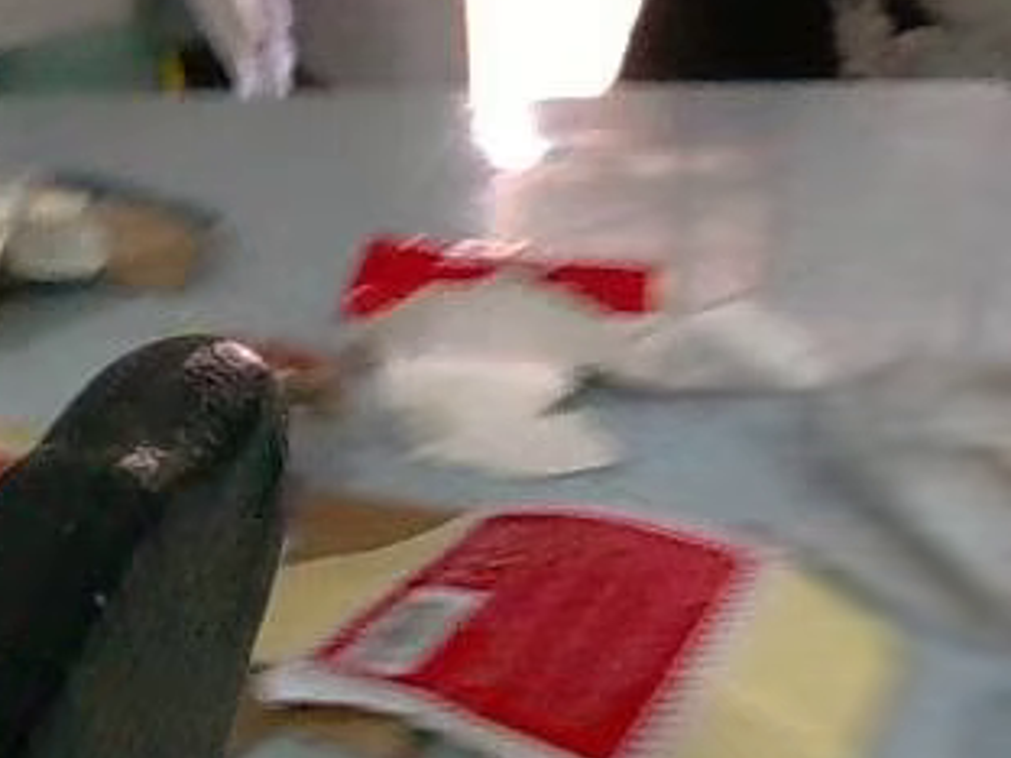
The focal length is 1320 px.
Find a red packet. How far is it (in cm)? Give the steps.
Location: (400, 264)
Endpoints: (354, 278), (655, 275)
Size in pixels = sqrt((655 - 354)**2 + (278 - 275)**2) = 301 px
Real size ~ 10.9 cm
Depth = focal length * real size / size in pixels = 1320 * 10.9 / 301 = 47.8 cm
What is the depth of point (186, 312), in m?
0.534
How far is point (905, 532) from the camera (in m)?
0.339
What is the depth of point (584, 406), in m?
0.436
